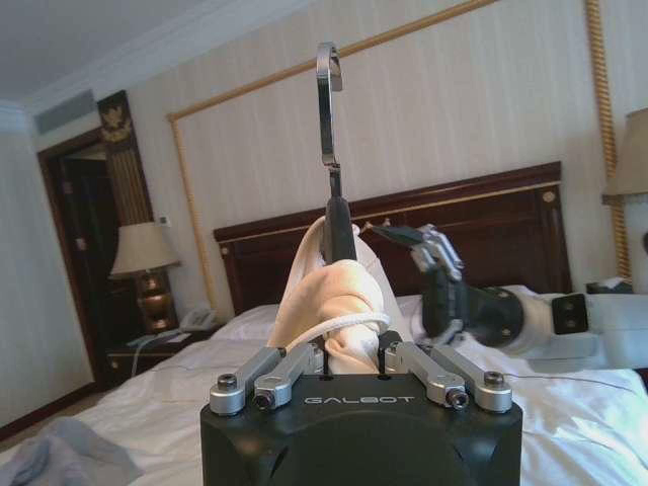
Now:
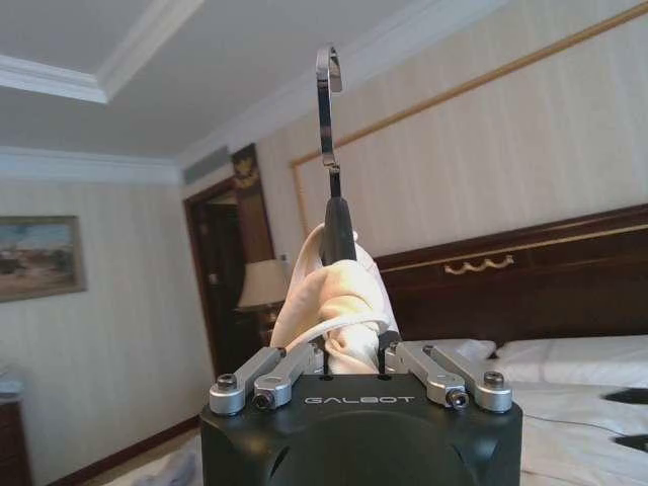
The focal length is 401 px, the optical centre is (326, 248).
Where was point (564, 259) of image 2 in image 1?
[434, 222]
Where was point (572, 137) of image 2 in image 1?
[444, 107]
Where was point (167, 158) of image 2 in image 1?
[12, 100]
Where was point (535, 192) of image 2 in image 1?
[411, 159]
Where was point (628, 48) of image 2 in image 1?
[491, 28]
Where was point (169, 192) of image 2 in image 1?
[18, 142]
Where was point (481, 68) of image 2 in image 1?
[366, 31]
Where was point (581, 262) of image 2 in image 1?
[448, 224]
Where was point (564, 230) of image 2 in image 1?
[435, 194]
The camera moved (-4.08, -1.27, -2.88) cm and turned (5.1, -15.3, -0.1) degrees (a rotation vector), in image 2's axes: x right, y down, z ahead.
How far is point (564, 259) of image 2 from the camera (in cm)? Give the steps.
Match in image 1: (434, 222)
Lens distortion: small
With the camera's turn undone = (434, 222) rotated by (-5.1, 15.3, 0.1) degrees = (561, 257)
Disparity in x = 561 − 564 = -3 px, too small to triangulate
Depth by eye ≈ 182.4 cm
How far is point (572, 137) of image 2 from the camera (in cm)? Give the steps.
Match in image 1: (444, 107)
Lens distortion: small
With the camera's turn undone = (444, 107) rotated by (-5.1, 15.3, 0.1) degrees = (568, 132)
Disparity in y = 132 − 137 = -5 px, too small to triangulate
Depth by eye ≈ 180.6 cm
